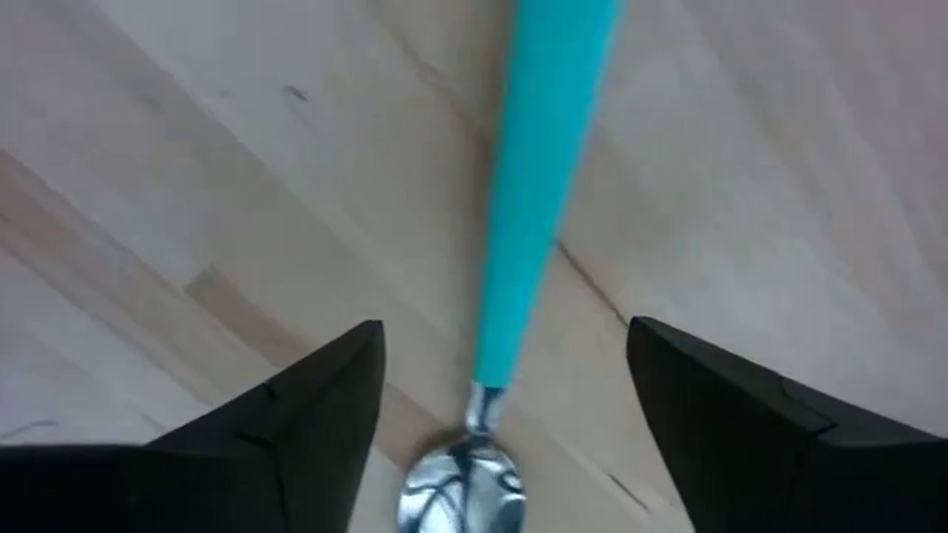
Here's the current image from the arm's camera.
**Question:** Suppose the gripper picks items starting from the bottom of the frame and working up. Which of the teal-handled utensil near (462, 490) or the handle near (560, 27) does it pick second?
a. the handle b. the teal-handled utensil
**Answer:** a.

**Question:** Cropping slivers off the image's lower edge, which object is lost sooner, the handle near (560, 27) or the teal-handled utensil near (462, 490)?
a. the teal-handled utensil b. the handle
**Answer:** a.

